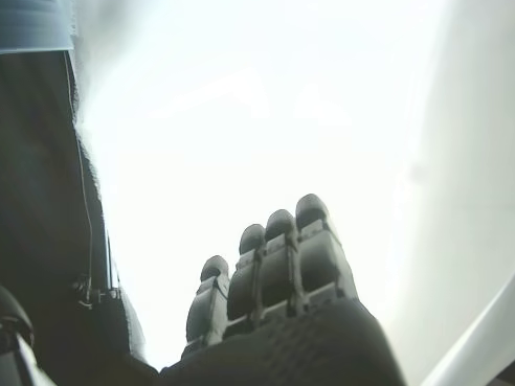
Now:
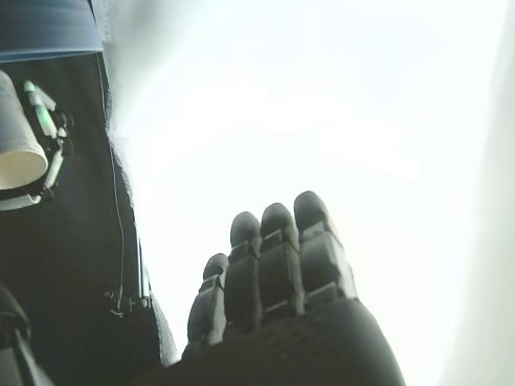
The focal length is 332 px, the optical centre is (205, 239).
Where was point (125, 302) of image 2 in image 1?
[93, 294]
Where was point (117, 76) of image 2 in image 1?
[84, 70]
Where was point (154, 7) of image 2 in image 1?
[120, 4]
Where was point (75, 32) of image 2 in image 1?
[47, 31]
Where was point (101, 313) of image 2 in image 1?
[69, 305]
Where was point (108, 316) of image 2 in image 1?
[76, 308]
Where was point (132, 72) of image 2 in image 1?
[99, 66]
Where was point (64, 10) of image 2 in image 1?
[36, 11]
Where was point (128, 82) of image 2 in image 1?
[95, 76]
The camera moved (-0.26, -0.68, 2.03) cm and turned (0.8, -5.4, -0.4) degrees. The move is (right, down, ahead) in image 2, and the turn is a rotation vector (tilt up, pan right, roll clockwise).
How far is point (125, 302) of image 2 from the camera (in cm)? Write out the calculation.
In image 1: (93, 294)
Lens distortion: small
With the camera's turn undone = (93, 294) rotated by (-0.8, 5.4, 0.4) degrees = (126, 297)
Parallax in y = 297 - 302 = -5 px, too small to triangulate
Estimated depth ≈ 57.9 cm
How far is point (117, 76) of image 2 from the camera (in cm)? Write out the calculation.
In image 1: (84, 70)
Lens distortion: small
With the camera's turn undone = (84, 70) rotated by (-0.8, 5.4, 0.4) degrees = (120, 80)
Parallax in y = 80 - 76 = 4 px, too small to triangulate
Estimated depth ≈ 40.6 cm
